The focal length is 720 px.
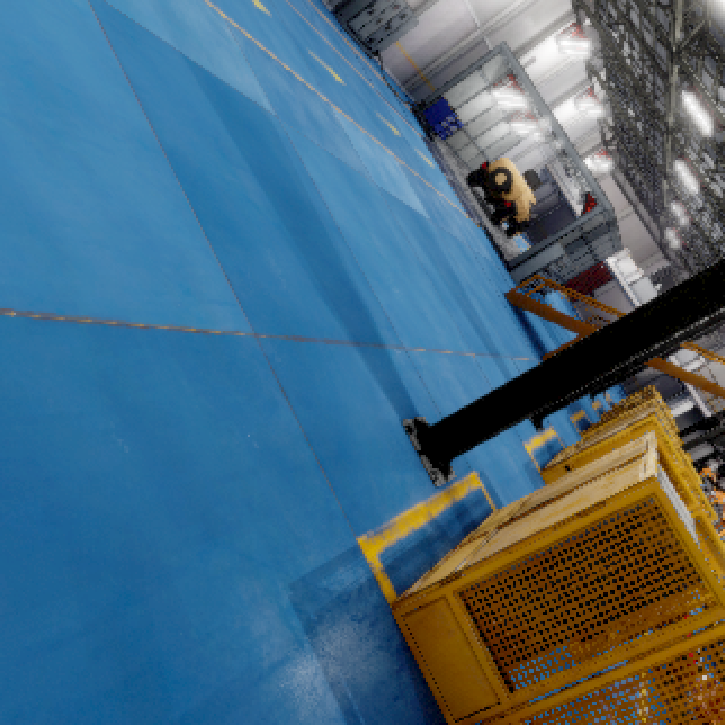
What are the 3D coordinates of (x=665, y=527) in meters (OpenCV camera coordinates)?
(2.10, 1.14, 4.97)

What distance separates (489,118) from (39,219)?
103ft

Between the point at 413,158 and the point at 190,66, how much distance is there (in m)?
13.9

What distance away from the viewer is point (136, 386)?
445cm

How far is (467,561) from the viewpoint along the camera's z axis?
19.8 feet

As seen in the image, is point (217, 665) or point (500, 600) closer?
point (217, 665)

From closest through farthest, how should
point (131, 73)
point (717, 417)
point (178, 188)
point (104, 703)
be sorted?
point (104, 703), point (178, 188), point (131, 73), point (717, 417)

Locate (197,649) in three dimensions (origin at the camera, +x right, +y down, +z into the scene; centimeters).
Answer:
(-84, 146, 375)

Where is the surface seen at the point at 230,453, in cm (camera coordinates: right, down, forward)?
(-89, 61, 494)

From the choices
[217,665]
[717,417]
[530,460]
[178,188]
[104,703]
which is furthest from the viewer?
[717,417]

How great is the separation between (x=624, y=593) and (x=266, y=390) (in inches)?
121

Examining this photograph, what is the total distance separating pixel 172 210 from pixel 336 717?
4.09 meters

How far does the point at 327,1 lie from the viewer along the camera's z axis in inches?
917

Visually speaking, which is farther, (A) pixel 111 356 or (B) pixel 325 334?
(B) pixel 325 334

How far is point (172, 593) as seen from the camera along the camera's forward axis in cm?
381

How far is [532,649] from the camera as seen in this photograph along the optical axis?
5308mm

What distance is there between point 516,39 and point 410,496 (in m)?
29.8

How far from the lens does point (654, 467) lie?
17.7 ft

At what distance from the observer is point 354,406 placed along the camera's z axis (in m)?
7.27

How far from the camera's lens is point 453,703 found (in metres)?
5.52

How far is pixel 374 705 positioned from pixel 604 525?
200 cm

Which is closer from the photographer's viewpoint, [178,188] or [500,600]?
[500,600]

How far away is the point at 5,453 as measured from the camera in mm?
3376
